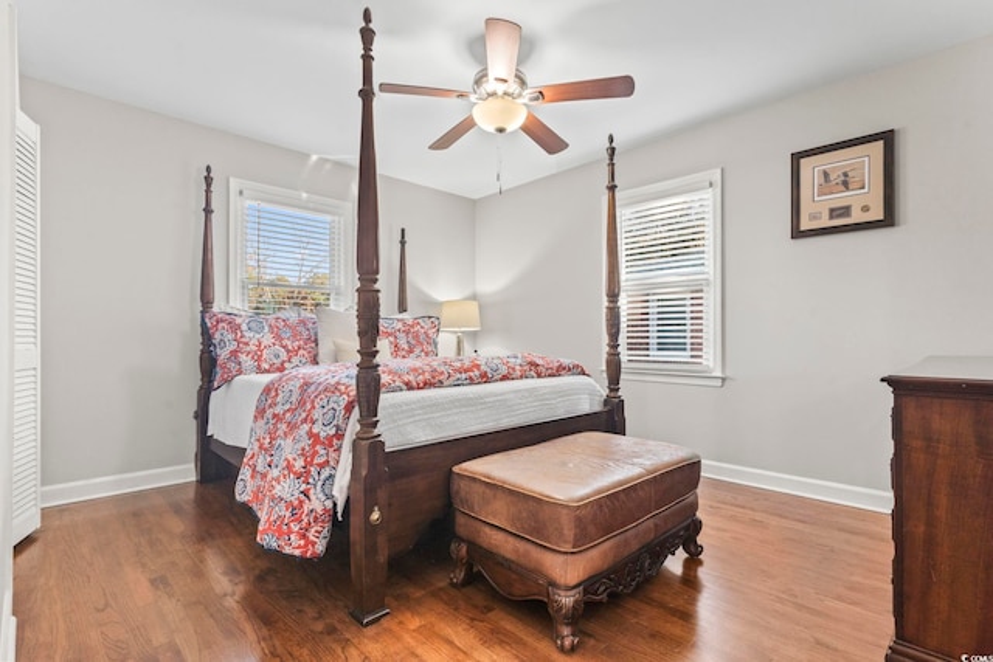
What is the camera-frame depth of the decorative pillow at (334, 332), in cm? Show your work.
Opposite edges: (329, 307), (329, 363)
Actual span across the view ≈ 38.3 cm
Apparent span = 363 − 307 = 56 px
Focal length ≈ 490 px
Distance from the camera = focal length × actual span / apparent span = 490 × 38.3 / 56 = 335.1 cm
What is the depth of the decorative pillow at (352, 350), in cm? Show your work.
Opposite edges: (333, 350), (390, 350)
Actual span across the view ≈ 37.4 cm
Apparent span = 390 − 333 = 57 px
Distance from the camera = focal length × actual span / apparent span = 490 × 37.4 / 57 = 321.5 cm
